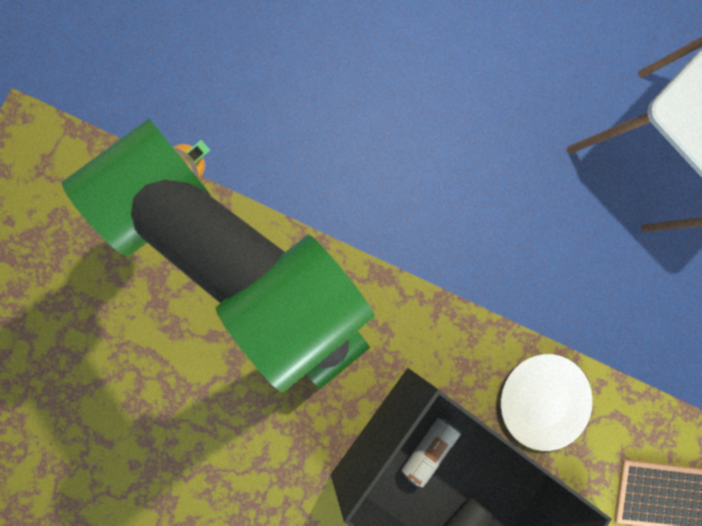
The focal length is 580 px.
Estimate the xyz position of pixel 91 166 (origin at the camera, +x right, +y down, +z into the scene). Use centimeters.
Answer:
(-26.8, -10.0, 59.7)

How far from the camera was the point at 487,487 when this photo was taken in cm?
117.7

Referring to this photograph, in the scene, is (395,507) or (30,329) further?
(395,507)

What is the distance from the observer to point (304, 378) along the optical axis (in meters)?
1.13

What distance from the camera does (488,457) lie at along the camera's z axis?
1178mm

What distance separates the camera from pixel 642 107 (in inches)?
78.97

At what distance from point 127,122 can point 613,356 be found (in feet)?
5.80

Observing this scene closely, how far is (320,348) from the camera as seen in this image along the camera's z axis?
0.53 meters

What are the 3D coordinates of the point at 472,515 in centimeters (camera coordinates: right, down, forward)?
(23.4, 48.6, 111.2)

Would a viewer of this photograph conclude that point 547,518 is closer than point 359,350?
No

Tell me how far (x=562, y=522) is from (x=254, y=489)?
58.3 cm

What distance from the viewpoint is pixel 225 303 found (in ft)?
1.75

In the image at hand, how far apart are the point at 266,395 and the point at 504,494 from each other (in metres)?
0.53

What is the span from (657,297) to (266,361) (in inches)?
74.01

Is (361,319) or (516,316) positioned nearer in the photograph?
(361,319)

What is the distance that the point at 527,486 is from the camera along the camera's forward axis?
46.79 inches

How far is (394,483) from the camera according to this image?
1.15m
